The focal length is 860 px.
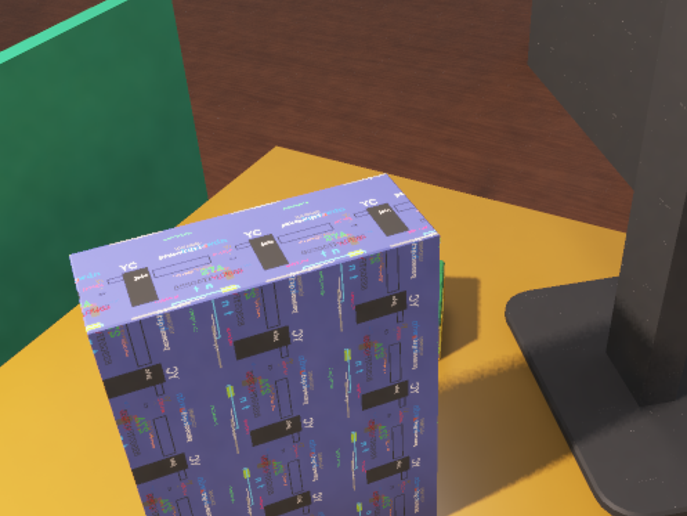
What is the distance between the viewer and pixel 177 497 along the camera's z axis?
0.42 m

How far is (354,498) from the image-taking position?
1.559ft

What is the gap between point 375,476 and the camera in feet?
1.55

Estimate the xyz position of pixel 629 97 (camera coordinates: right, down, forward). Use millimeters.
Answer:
(192, -108, 579)

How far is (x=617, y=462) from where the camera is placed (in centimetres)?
53.3

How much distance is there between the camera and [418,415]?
1.496ft

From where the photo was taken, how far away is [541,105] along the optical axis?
2.61 metres

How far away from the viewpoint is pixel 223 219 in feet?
1.35

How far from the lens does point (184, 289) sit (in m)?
0.37

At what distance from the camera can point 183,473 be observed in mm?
414

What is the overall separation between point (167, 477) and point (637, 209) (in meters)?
0.32

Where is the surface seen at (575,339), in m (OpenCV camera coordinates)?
(0.170, 0.060, 0.626)

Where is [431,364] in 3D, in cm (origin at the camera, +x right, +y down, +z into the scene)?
(4.5, 5.5, 43.8)
